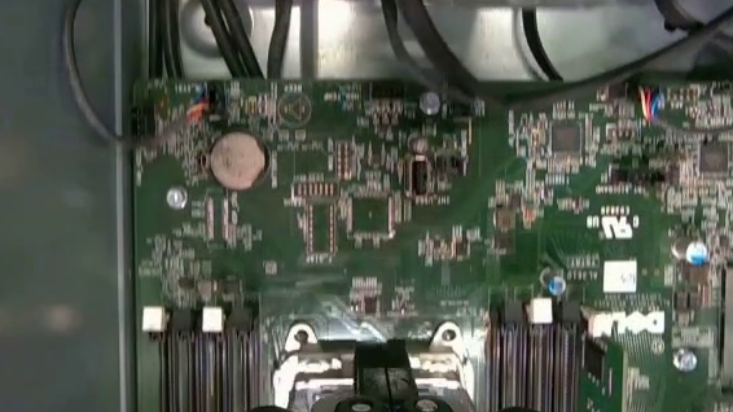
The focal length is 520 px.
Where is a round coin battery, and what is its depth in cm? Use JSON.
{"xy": [236, 161], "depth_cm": 18.6}
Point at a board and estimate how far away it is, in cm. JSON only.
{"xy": [369, 217], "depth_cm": 19.4}
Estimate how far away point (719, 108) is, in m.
0.20
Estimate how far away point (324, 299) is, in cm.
19.4
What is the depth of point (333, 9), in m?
0.20
